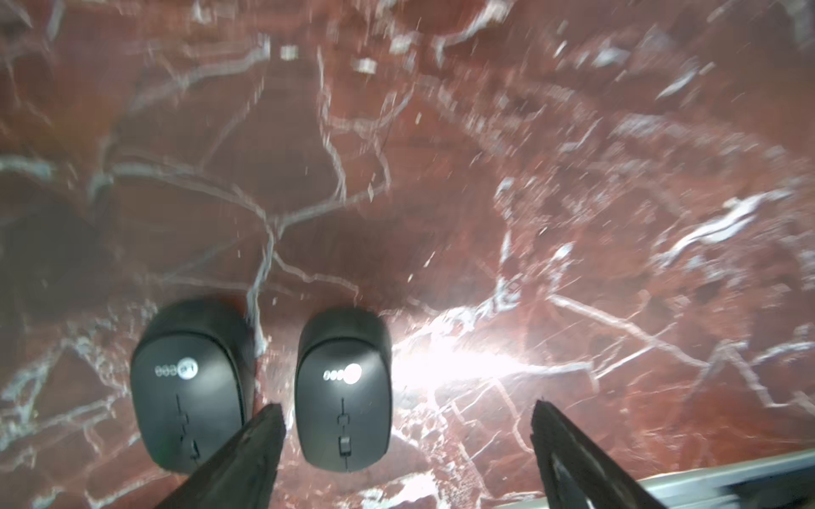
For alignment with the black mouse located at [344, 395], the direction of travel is left.
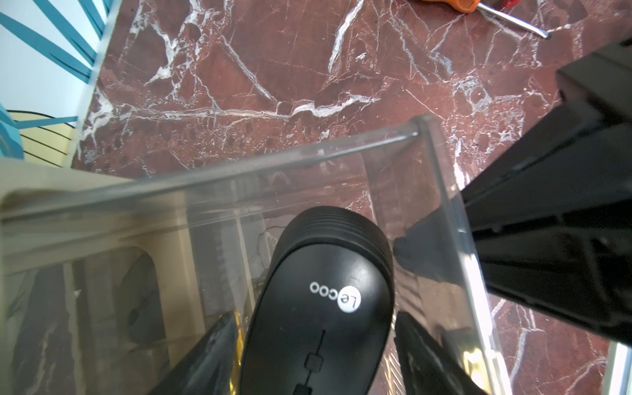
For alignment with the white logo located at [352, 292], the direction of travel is right.
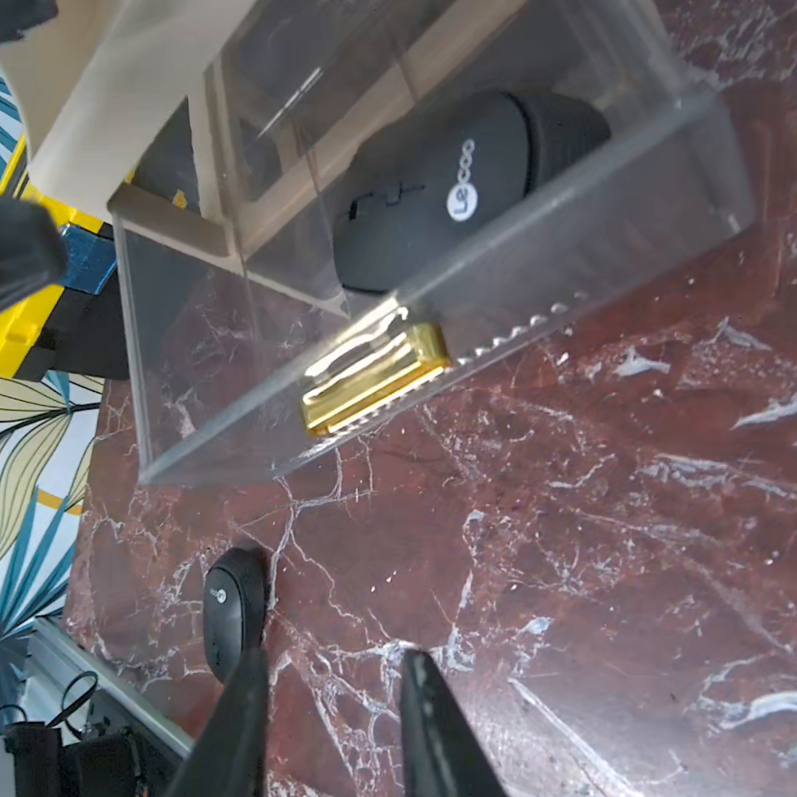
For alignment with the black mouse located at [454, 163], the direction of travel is right.
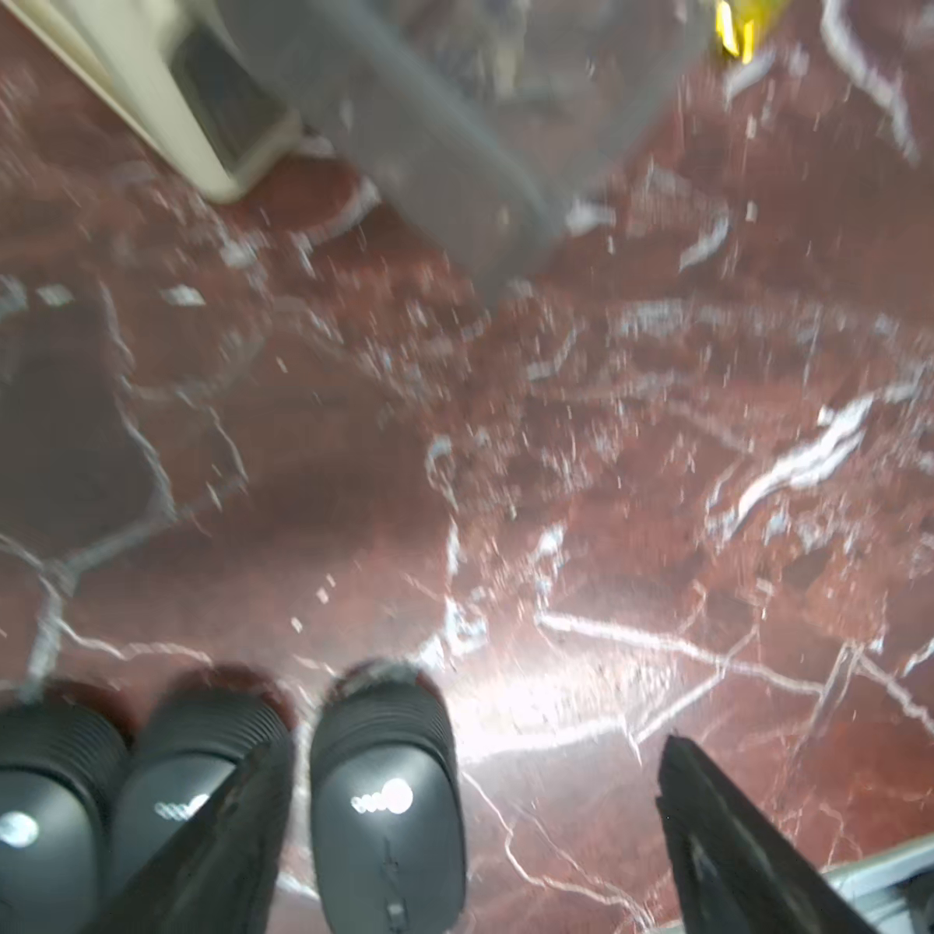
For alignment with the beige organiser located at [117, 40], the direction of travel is left.
